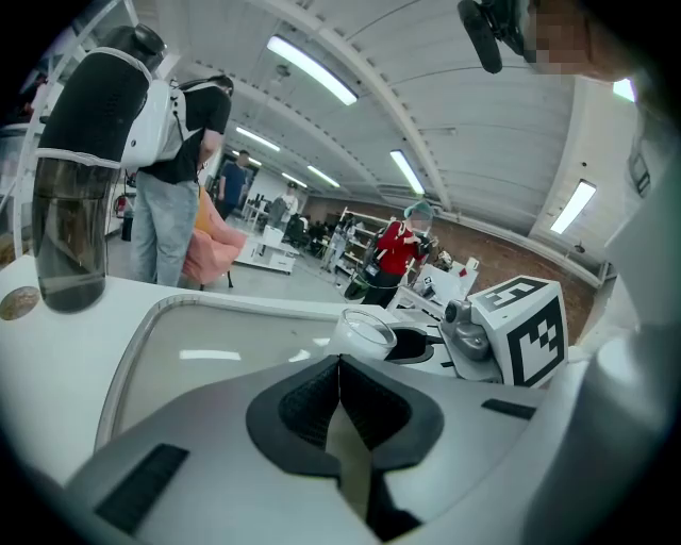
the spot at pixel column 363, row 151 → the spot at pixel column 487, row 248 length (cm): 343
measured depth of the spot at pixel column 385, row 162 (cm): 306
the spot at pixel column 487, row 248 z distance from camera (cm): 273
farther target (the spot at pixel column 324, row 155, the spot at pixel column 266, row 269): spot at pixel column 324, row 155
